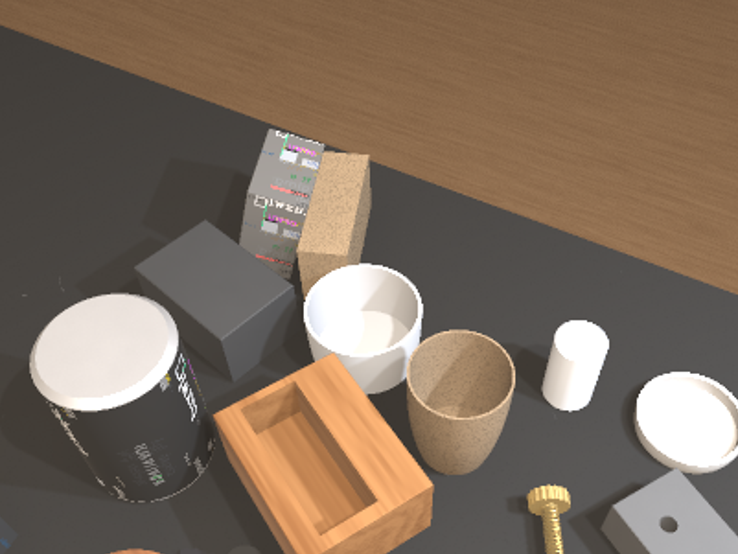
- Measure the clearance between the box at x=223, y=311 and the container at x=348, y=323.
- About 11 millimetres.
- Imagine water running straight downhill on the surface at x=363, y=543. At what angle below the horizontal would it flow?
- About 90 deg.
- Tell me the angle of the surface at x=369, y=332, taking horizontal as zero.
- About 0 deg.
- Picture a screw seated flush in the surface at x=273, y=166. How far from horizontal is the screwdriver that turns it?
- About 75 deg.
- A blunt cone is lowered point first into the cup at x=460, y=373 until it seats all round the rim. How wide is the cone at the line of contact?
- About 57 millimetres.
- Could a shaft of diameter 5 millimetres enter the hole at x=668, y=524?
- Yes.
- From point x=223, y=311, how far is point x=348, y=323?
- About 91 millimetres.
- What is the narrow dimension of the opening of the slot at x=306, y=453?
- About 35 millimetres.
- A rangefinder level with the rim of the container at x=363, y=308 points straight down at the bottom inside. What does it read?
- About 43 millimetres.
